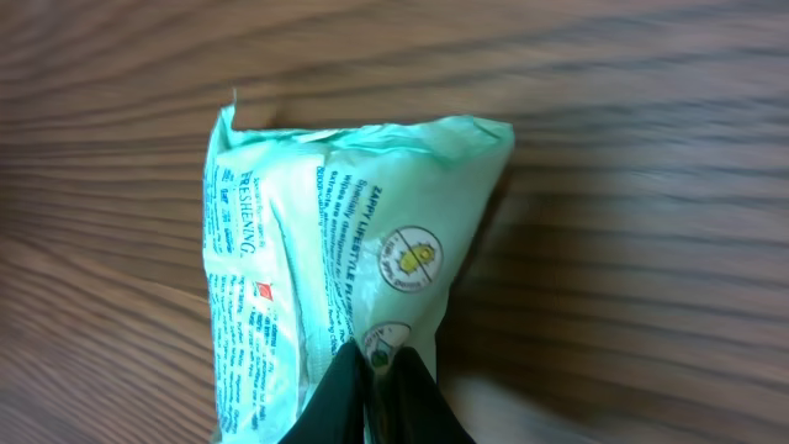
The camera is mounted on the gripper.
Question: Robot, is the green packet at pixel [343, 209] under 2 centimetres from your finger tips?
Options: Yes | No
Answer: No

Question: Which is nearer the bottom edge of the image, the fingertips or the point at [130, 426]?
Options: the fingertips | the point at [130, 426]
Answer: the point at [130, 426]

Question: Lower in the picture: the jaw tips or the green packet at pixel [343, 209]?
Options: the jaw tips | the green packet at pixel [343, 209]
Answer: the jaw tips

